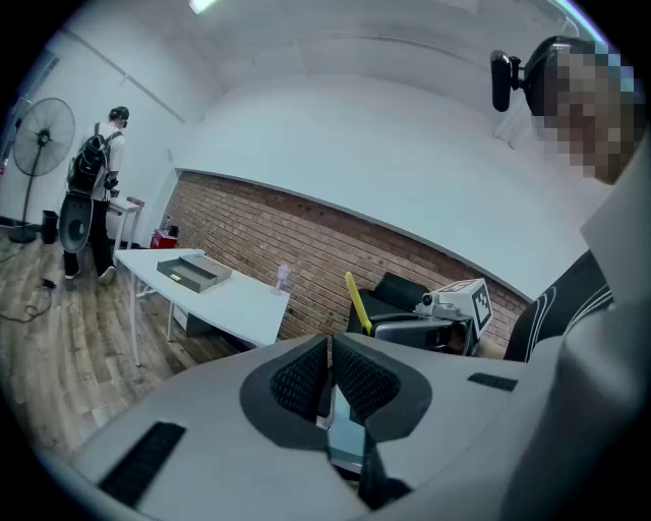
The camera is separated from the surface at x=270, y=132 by 115 cm.
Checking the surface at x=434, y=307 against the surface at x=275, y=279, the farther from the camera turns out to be the surface at x=275, y=279.
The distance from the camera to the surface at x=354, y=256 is 104 cm.
